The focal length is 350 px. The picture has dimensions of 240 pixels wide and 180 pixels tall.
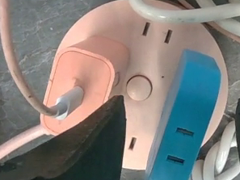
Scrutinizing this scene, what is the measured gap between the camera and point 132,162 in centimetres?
21.3

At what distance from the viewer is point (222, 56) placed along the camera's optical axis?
0.214 meters

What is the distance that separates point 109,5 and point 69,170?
0.436ft

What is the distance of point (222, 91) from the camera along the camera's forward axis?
206 mm

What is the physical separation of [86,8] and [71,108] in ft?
0.312

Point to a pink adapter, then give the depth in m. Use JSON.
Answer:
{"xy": [82, 80], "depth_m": 0.158}

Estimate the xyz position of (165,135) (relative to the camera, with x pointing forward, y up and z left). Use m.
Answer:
(0.148, -0.019, -0.020)

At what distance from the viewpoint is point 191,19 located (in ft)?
0.575

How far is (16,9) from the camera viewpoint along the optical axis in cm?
23.1

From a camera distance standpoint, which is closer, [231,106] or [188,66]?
[188,66]

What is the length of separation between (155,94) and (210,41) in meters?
0.043

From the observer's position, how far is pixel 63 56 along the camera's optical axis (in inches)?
6.17

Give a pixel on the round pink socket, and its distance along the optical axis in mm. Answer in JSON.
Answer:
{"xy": [122, 26], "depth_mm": 195}

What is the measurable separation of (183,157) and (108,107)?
4.2 cm

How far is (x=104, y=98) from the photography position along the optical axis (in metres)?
0.159

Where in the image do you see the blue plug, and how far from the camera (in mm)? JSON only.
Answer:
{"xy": [184, 123], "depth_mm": 144}

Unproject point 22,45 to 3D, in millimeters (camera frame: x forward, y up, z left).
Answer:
(236, 29, 61)

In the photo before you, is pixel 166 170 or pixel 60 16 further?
pixel 60 16

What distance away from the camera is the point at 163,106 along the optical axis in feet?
0.629

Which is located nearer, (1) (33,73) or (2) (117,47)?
(2) (117,47)
